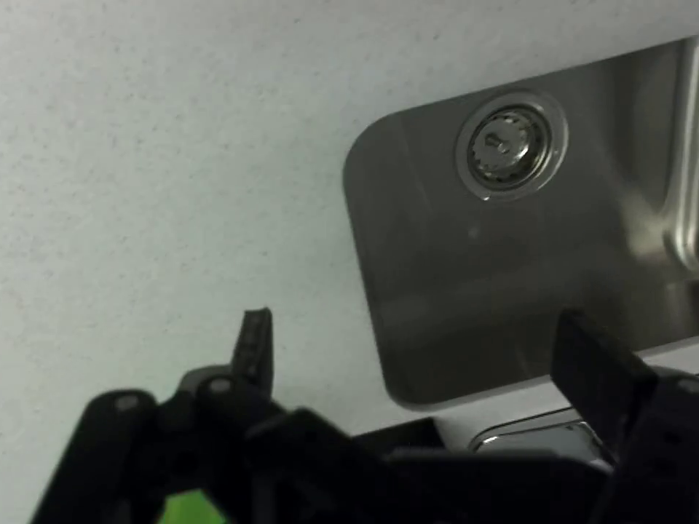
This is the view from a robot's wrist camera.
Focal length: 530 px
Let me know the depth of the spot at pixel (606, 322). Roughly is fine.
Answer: Depth: 501 mm.
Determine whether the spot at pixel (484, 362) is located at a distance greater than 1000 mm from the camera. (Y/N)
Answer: N
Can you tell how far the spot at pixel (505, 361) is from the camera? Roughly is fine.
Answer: I'd say 492 mm.
